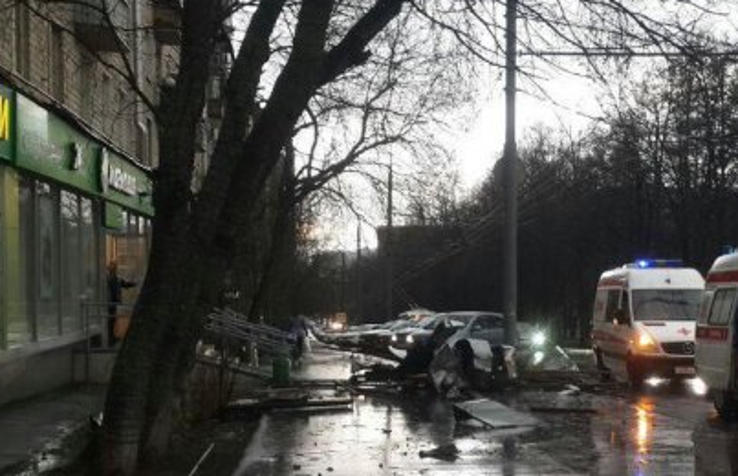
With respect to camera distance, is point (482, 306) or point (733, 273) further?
point (482, 306)

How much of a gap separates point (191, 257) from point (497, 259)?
193 ft

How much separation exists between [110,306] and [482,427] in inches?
425

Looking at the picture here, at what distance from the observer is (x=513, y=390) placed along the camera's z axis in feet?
68.3

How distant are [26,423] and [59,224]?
275 inches

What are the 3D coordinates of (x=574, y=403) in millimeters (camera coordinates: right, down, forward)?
(3441, 2782, 18365)

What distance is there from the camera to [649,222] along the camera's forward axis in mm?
45263

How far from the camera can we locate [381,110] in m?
31.4

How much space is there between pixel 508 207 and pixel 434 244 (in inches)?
1458

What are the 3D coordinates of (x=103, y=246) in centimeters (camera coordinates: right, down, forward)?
(-581, 20, 2507)

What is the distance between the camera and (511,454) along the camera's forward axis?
12.1 m

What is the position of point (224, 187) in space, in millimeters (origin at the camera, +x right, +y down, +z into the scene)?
(-1280, -443, 10085)

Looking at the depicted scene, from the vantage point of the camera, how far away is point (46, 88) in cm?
2078

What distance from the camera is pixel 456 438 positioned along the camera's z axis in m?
13.8

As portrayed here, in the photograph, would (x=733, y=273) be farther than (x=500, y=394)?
No

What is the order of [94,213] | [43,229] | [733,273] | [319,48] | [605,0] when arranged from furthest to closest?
[94,213] → [43,229] → [733,273] → [319,48] → [605,0]

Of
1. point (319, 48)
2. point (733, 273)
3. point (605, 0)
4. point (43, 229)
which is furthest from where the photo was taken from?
point (43, 229)

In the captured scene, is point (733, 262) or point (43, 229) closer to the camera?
point (733, 262)

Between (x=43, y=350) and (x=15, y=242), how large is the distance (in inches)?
73.5

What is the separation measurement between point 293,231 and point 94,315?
853 inches

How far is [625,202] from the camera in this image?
46.4 meters

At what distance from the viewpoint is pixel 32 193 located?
18581 mm

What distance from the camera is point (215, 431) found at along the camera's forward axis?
47.9 feet
